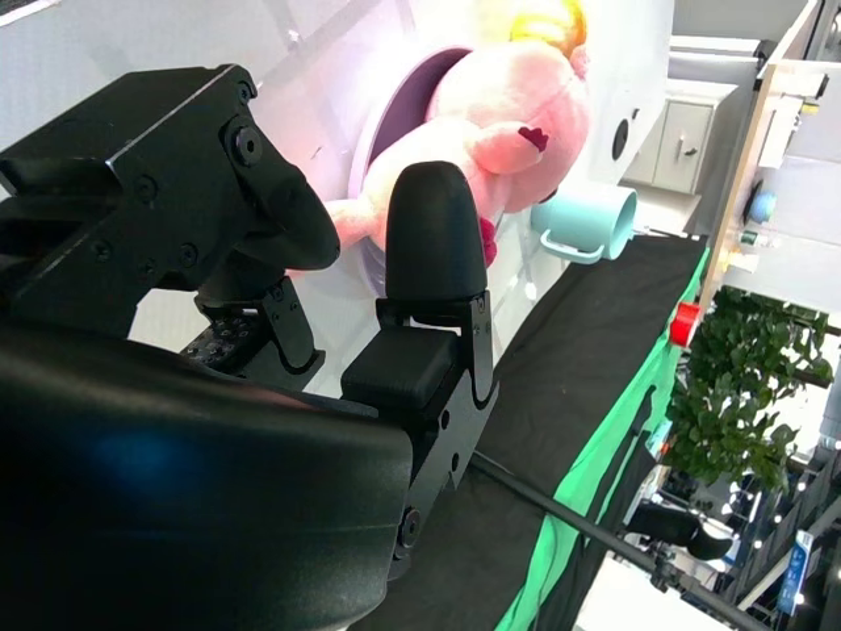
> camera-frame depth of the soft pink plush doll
approx. 271 millimeters
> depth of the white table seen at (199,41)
approx. 232 millimeters
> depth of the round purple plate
approx. 343 millimeters
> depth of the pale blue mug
approx. 523 millimeters
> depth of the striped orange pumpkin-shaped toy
approx. 403 millimeters
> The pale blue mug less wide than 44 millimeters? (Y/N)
N
